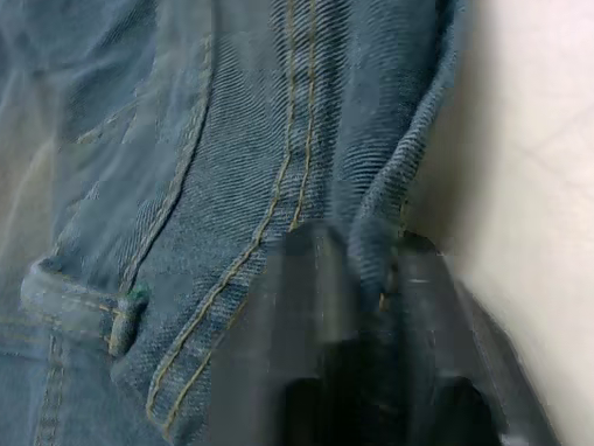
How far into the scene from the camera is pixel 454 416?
0.194ft

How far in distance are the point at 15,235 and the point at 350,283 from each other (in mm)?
184

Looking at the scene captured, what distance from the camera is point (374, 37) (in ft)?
0.31

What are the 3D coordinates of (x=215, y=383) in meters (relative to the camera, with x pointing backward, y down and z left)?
(-0.062, 0.022, 0.011)

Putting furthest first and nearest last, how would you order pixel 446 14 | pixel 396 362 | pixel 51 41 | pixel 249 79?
1. pixel 51 41
2. pixel 249 79
3. pixel 446 14
4. pixel 396 362

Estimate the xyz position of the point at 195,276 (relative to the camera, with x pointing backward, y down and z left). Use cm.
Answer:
(-11.0, 1.3, 2.4)

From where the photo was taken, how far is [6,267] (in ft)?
0.65

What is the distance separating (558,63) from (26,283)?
168 millimetres

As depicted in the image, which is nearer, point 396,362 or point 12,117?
point 396,362

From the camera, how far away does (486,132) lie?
0.09 metres

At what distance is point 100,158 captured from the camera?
0.583 ft

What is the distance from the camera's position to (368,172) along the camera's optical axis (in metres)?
0.09

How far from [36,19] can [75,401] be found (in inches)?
7.40

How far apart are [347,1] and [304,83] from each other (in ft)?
0.07

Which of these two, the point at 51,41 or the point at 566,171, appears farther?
the point at 51,41

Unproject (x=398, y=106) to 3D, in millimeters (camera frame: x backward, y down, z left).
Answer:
(-87, -22, -19)

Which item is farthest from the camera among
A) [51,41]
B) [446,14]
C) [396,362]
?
[51,41]

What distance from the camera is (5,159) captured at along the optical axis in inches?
9.08

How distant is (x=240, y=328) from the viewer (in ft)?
0.22

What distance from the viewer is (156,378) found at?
10.1cm

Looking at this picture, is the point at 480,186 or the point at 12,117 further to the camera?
the point at 12,117

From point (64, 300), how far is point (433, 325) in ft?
0.39
